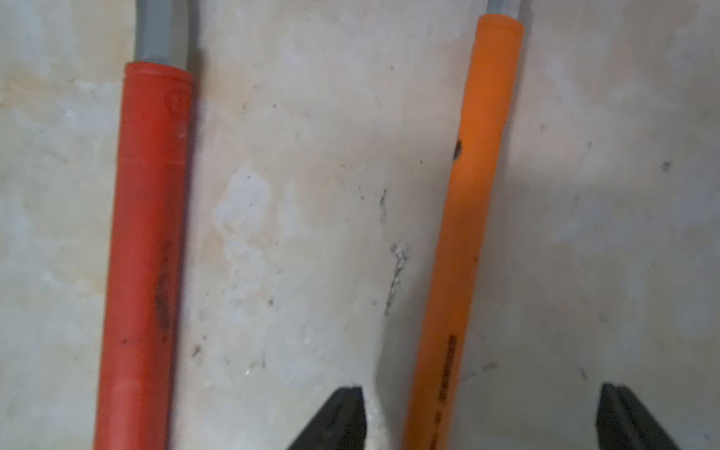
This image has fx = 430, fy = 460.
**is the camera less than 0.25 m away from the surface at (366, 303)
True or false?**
true

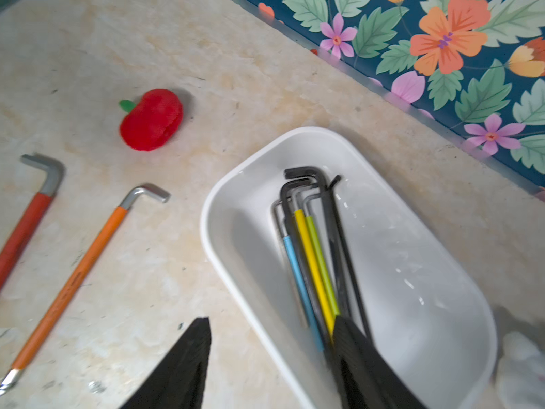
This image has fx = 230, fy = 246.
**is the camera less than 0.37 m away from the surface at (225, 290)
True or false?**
true

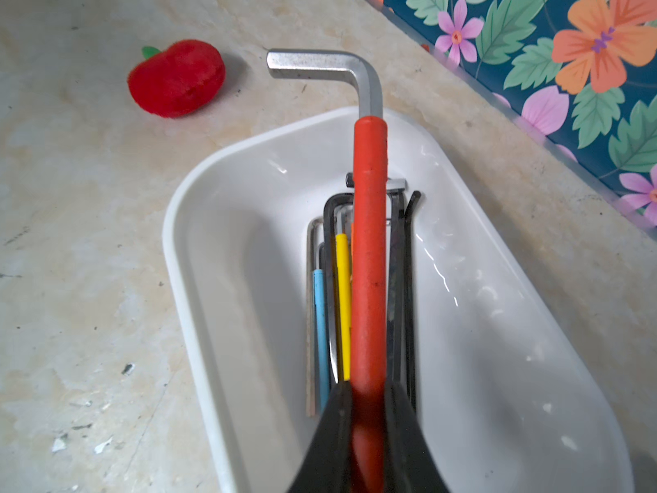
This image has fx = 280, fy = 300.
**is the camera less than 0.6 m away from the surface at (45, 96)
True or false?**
true

